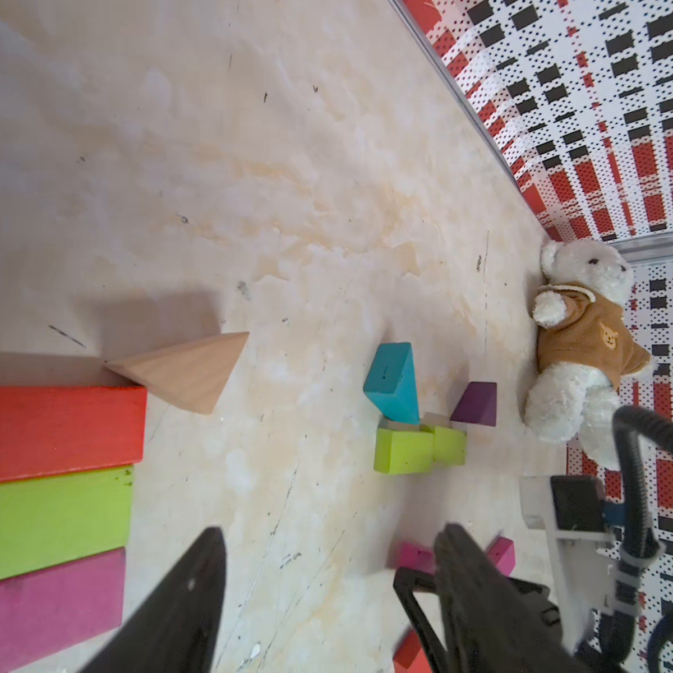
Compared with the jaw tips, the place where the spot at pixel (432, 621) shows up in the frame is lower.
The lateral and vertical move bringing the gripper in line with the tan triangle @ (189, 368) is 58 mm left and 5 mm up.
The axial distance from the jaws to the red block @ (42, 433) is 42 mm.
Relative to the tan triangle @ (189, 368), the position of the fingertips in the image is lower.
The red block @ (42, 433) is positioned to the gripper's left.
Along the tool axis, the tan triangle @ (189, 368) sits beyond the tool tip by 72 mm.
